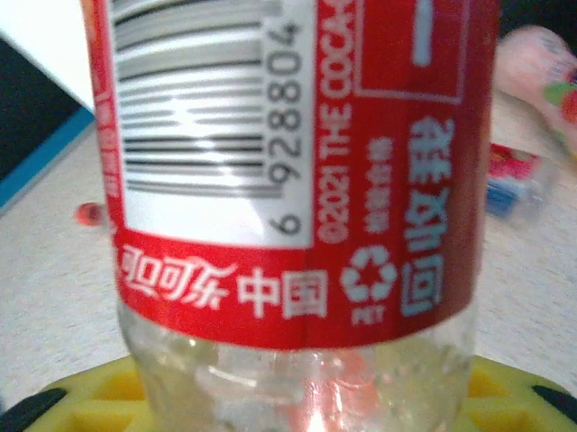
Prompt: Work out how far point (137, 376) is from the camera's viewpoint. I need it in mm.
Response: Depth: 71 millimetres.

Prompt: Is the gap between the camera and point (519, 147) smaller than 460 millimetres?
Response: yes

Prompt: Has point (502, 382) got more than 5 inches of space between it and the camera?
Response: no

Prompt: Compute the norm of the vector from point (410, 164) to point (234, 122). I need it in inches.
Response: It's about 1.2 inches.

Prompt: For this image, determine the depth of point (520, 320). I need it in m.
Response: 0.295 metres from the camera.

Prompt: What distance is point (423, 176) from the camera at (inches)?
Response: It's roughly 2.4 inches from the lens.

